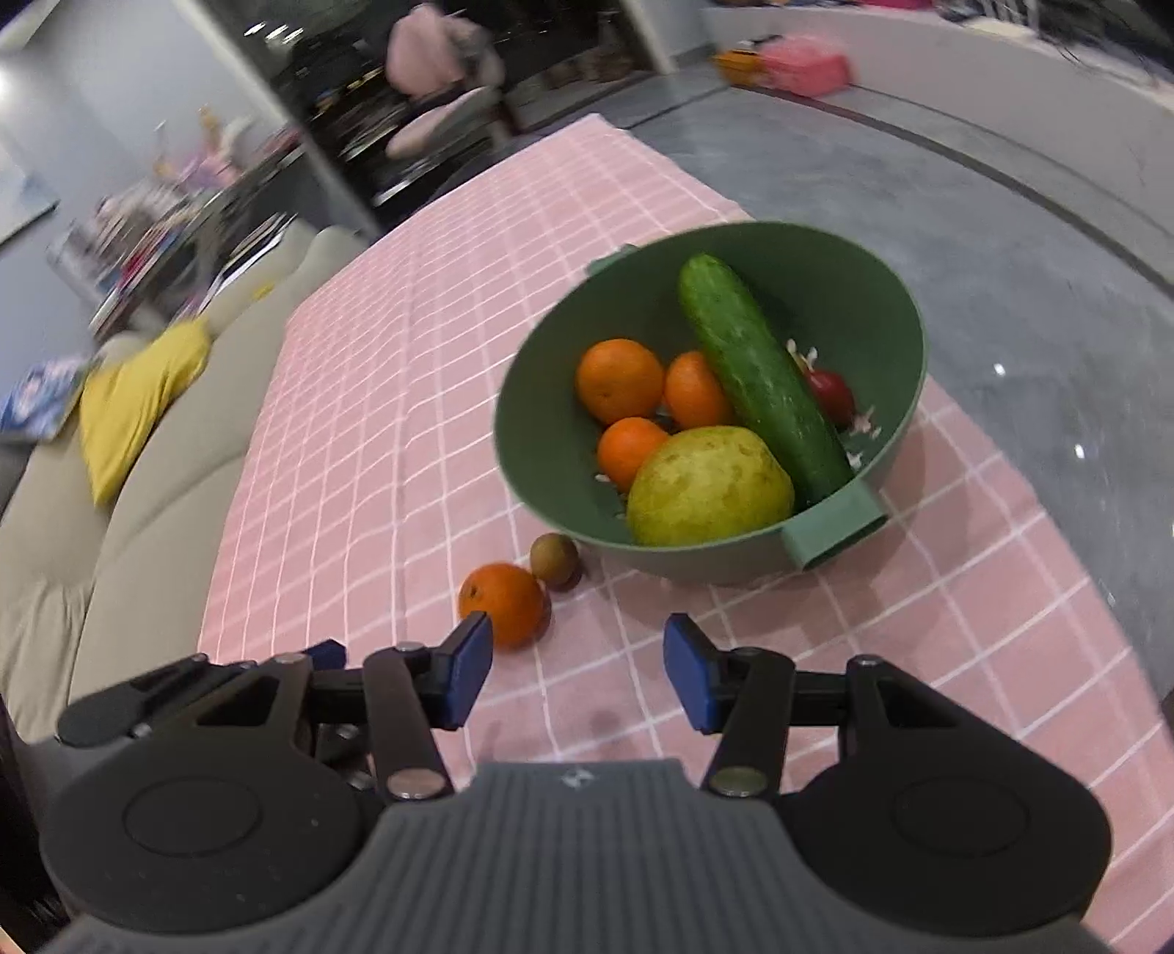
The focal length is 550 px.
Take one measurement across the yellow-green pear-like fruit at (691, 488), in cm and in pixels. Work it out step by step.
Physical span ≈ 6.5 cm
Endpoints: (627, 501), (783, 470)
Apparent span = √((783 - 627)² + (501 - 470)²) = 159 px
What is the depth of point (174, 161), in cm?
174.8
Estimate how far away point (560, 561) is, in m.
0.275
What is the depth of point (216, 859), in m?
0.037
